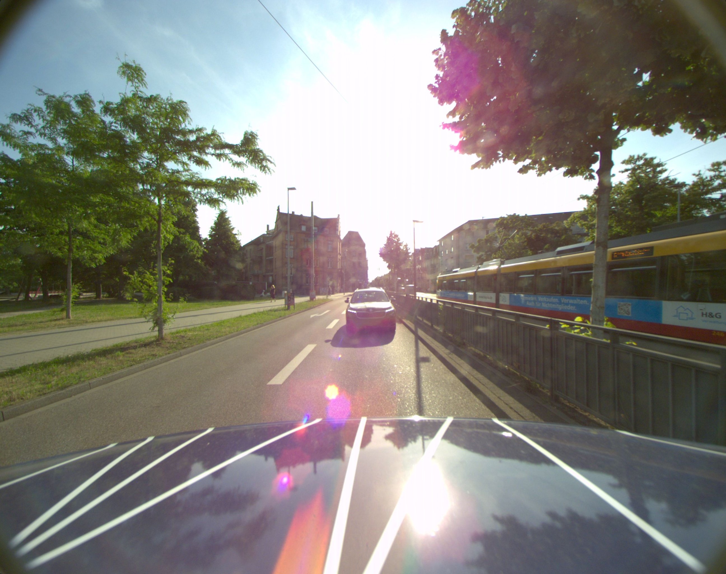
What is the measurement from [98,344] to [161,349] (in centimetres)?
234

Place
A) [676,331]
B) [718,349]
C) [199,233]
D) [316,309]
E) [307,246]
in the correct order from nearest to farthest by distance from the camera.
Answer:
[718,349]
[676,331]
[316,309]
[199,233]
[307,246]

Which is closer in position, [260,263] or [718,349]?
[718,349]

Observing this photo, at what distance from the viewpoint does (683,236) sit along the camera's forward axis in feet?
22.7

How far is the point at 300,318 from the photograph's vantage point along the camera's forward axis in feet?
49.2

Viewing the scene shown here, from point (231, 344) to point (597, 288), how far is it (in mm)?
8999

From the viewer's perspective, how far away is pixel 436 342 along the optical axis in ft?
22.6

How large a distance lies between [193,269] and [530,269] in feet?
101

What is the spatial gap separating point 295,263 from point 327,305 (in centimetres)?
2956

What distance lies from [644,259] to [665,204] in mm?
20184

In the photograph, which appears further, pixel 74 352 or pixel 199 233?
pixel 199 233

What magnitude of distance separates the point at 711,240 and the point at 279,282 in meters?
54.2

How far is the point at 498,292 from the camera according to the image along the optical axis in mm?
16164

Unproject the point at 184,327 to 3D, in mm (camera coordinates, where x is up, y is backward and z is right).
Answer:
(-1547, -10508, -7413)

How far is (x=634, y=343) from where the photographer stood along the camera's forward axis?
7944 mm

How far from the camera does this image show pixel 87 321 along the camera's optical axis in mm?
11302

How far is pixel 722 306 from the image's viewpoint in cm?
601

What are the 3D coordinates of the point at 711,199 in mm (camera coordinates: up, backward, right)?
(6541, -18519, 25219)

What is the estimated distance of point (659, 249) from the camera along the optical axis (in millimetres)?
7296

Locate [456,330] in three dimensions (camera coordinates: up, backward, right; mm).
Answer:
(-965, -6030, 2168)

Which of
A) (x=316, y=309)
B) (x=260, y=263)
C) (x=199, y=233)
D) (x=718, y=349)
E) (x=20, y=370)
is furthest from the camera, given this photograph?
(x=260, y=263)

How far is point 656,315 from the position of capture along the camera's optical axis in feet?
23.9

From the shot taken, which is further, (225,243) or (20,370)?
(225,243)
